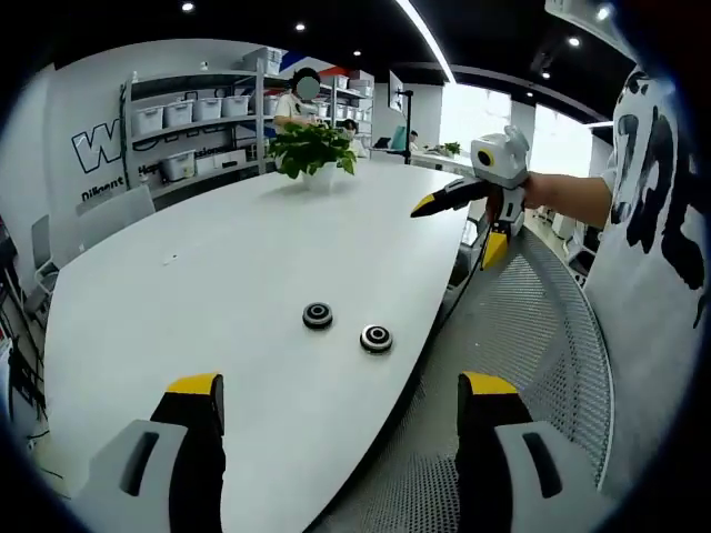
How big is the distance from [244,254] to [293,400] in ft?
1.192

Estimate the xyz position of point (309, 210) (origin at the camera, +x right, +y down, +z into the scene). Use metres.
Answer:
(-0.133, -0.193, 0.740)

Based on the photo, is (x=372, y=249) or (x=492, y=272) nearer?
(x=492, y=272)

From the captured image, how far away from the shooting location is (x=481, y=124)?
3869 mm

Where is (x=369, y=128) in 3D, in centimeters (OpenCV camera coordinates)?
(38.3, -286.1, 412.7)

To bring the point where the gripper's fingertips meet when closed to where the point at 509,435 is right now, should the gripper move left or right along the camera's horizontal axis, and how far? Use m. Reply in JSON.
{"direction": "right", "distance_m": 0.051}

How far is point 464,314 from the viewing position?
32.3 centimetres

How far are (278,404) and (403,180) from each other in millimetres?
1229

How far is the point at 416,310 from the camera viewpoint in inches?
14.46

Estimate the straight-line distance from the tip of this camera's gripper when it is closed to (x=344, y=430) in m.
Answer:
0.143

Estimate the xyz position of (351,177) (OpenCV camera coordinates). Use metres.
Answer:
(0.006, -0.502, 1.204)

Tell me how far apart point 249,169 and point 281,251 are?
107.21 inches

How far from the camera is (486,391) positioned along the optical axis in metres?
0.080

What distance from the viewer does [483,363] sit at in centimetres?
22.1

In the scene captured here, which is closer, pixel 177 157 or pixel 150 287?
pixel 150 287

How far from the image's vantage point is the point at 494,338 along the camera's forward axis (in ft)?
0.756

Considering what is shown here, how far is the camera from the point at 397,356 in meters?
0.291

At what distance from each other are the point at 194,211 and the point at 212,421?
960mm

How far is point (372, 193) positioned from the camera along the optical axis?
3.066 feet

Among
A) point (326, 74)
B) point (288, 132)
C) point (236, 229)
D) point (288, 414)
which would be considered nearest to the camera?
point (288, 414)

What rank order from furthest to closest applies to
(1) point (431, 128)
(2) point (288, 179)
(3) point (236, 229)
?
(1) point (431, 128) → (2) point (288, 179) → (3) point (236, 229)

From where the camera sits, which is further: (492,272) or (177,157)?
(177,157)

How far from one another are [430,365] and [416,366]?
0.023m

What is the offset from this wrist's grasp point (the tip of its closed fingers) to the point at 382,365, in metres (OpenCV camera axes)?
(0.037, 0.063, 0.163)

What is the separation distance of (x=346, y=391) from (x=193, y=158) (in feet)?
8.264

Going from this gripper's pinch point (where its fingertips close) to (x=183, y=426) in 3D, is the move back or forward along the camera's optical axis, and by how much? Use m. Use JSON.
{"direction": "back", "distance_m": 0.063}

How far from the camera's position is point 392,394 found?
9.60 inches
